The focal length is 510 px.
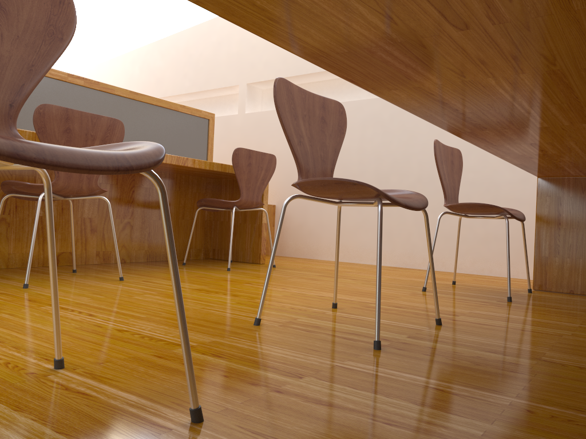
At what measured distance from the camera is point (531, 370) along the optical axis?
41.3 inches

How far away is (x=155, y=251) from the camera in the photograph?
3.15 meters

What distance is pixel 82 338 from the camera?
3.78ft

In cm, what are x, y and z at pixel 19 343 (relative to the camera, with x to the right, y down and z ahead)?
(-59, 26, 108)

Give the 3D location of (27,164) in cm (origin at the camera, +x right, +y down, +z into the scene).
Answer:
(-27, -6, 52)

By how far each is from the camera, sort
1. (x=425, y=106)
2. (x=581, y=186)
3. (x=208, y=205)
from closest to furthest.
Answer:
(x=425, y=106)
(x=581, y=186)
(x=208, y=205)

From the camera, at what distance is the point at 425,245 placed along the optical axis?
3432 millimetres

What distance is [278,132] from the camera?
4.19m

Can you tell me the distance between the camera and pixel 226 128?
4535 millimetres

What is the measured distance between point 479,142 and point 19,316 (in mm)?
1418

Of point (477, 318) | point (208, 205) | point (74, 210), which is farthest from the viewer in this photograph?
point (208, 205)

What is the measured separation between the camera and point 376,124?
367cm

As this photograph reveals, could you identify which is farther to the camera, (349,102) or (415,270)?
(349,102)

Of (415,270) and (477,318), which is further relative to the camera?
(415,270)

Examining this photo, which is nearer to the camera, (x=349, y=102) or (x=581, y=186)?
(x=581, y=186)

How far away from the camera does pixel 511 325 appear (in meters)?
1.54

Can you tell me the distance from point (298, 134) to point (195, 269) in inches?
59.6

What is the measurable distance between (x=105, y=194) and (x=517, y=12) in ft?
8.51

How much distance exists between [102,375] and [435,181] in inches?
113

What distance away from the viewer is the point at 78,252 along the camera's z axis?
2732 mm

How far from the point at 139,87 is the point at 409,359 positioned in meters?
4.87

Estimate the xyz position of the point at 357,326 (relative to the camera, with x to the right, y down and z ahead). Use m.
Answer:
(0.18, 0.30, 1.42)

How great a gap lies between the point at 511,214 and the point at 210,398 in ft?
5.65
